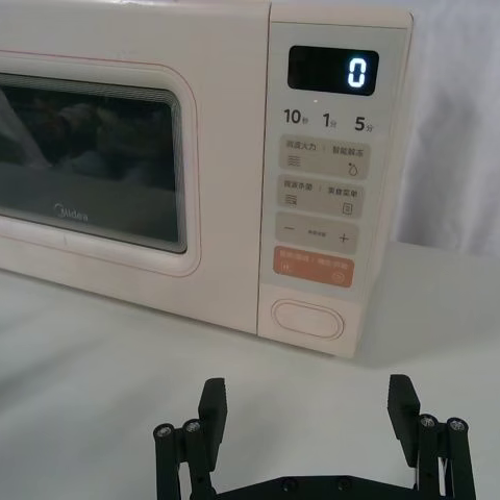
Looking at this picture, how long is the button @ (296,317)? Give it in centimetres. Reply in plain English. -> At full length, the button @ (296,317) measures close to 5.6 centimeters.
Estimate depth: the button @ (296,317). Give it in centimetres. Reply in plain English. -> In camera coordinates, the button @ (296,317) has a depth of 31.7 centimeters.
